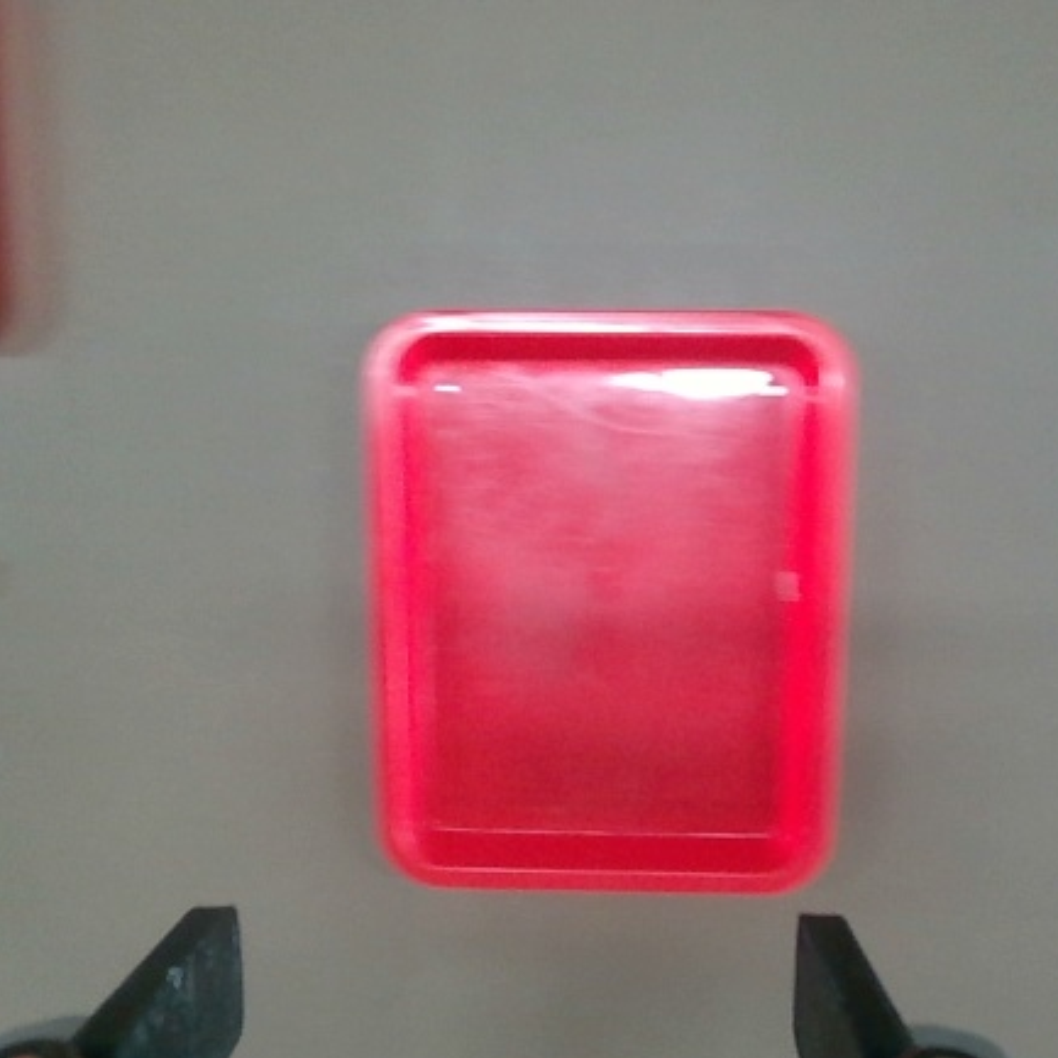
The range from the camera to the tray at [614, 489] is 0.552 meters.
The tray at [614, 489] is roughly 0.266 meters across.
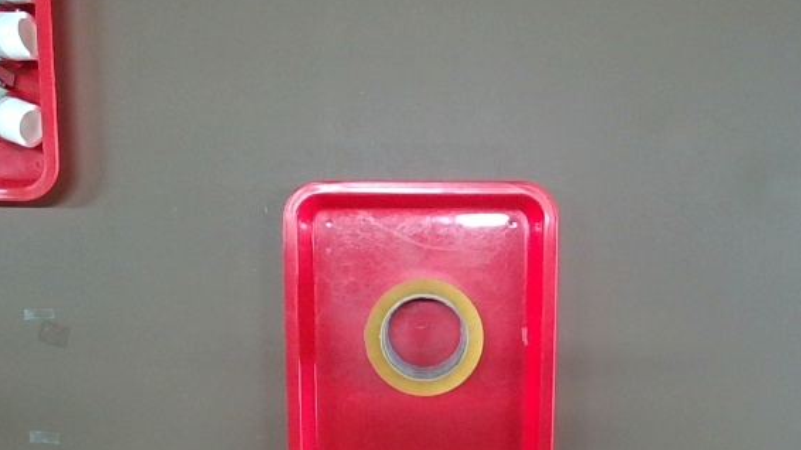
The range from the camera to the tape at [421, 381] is 0.520 meters.
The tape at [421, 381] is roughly 0.109 meters across.
